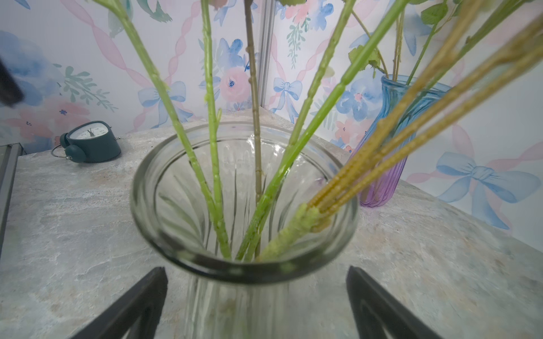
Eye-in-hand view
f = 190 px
Question: Next, the distance between pixel column 459, row 240 and pixel column 341, row 308. Use inches.
Answer: 11.4 inches.

Question: Next, the distance between pixel column 74, row 26 and pixel column 136, row 306. Use inches.
Answer: 23.1 inches.

Question: Next, the distance between pixel column 148, row 34 and pixel column 396, row 97. Use inches.
Answer: 22.8 inches.

Question: Pixel column 164, row 23 or pixel column 136, row 306, which one's closer?
Answer: Pixel column 136, row 306.

Question: Give the depth of pixel column 74, row 26 relative to the camera. Use inches.
Answer: 15.9 inches.

Question: am i right that pixel column 459, row 240 is further from camera than pixel column 148, row 34
Answer: No.

Question: In this picture, how far from the camera is pixel column 396, row 97 in inches?
Answer: 11.7 inches.

